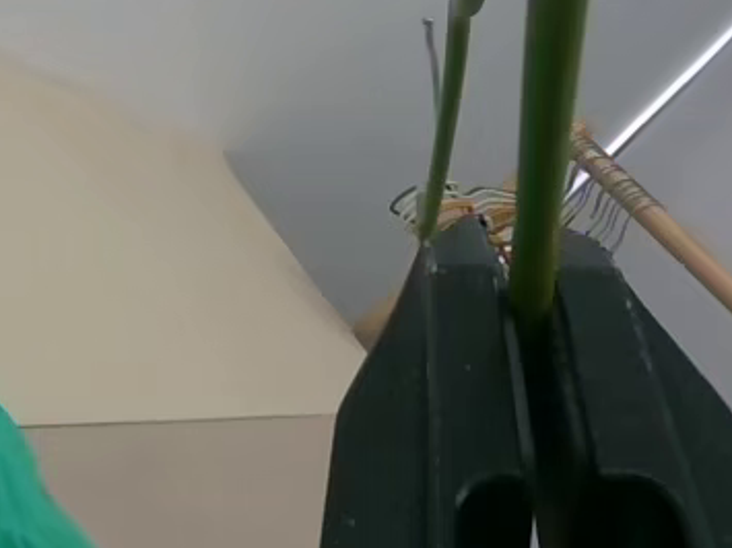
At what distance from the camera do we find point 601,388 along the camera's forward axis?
6.5 centimetres

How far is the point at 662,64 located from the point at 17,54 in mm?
950

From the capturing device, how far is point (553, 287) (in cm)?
7.5

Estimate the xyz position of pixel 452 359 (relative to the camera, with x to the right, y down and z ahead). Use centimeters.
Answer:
(0.7, 0.7, 6.8)

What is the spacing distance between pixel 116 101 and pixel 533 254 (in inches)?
29.11

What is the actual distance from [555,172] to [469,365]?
0.02 m

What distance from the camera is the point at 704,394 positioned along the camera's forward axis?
0.07 meters

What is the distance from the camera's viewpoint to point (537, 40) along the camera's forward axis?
6.5 centimetres

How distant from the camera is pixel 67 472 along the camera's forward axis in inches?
15.77

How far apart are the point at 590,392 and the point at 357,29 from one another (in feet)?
2.75

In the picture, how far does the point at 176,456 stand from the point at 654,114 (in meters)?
1.06

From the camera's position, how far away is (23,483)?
1.125 ft

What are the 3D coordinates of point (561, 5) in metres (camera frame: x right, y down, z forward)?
(0.016, -0.022, 0.063)

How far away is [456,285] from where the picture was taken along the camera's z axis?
7.6cm

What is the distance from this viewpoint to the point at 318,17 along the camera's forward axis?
814 mm

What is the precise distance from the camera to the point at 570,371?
0.222 ft

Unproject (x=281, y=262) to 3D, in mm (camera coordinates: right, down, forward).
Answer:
(-90, -13, 892)
